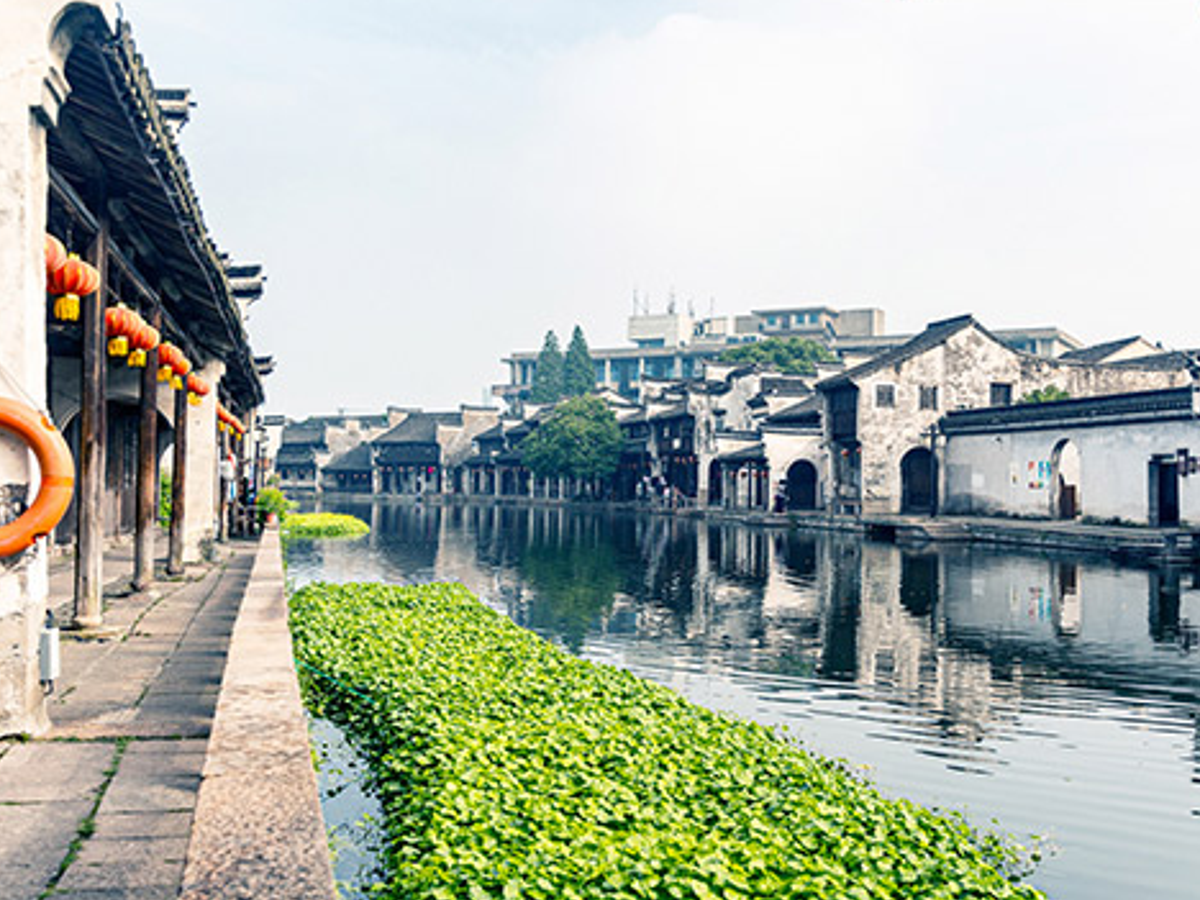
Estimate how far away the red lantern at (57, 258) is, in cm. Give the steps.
Edge pixels: (50, 233), (50, 291)
Real span ~ 36.8 cm
Apparent span = 291 - 233 = 58 px
Focal length ~ 1150 px
Depth = focal length * real span / apparent span = 1150 * 36.8 / 58 = 729.7 cm
